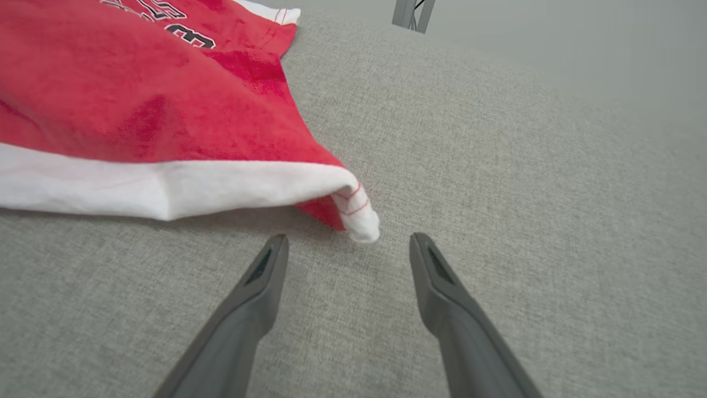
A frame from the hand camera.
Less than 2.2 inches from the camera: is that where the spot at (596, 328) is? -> Nope.
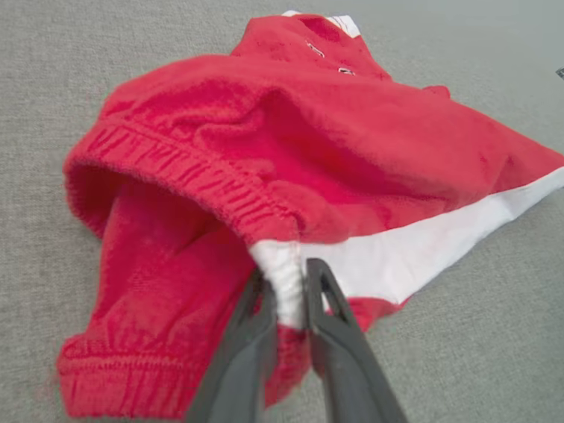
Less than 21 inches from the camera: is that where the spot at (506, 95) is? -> Yep.
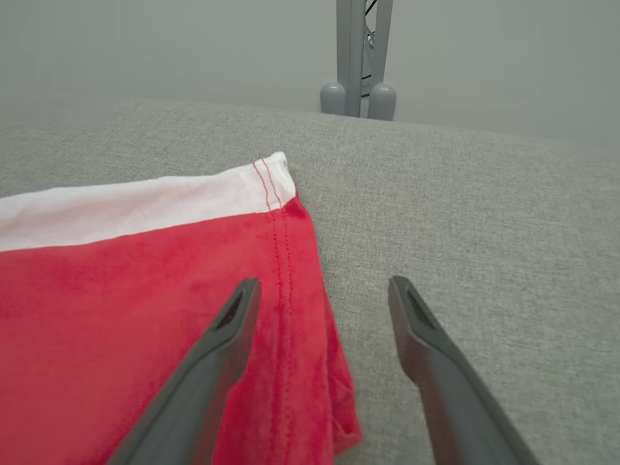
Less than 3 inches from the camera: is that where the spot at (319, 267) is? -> Nope.
